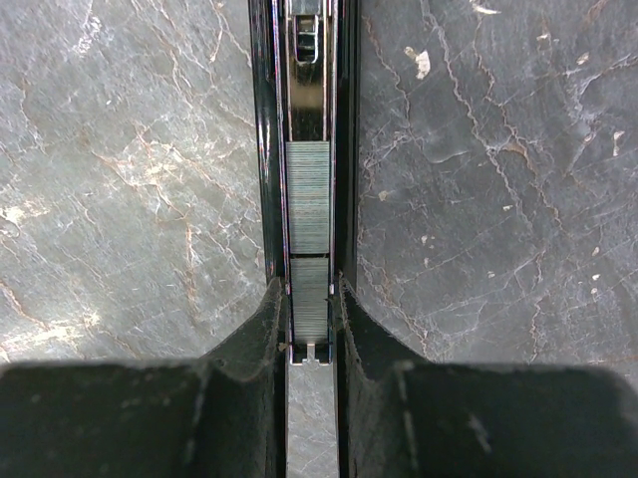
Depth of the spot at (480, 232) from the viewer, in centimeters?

Roughly 15.3 centimeters from the viewpoint.

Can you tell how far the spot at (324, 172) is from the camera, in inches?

Estimated at 4.6 inches.

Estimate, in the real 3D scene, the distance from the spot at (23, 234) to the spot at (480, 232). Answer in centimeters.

It's about 18.1 centimeters.

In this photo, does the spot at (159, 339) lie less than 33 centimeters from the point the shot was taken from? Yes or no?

Yes.

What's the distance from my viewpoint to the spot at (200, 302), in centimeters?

Maybe 16.9 centimeters.

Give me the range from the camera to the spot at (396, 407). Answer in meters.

I'd estimate 0.045 meters.

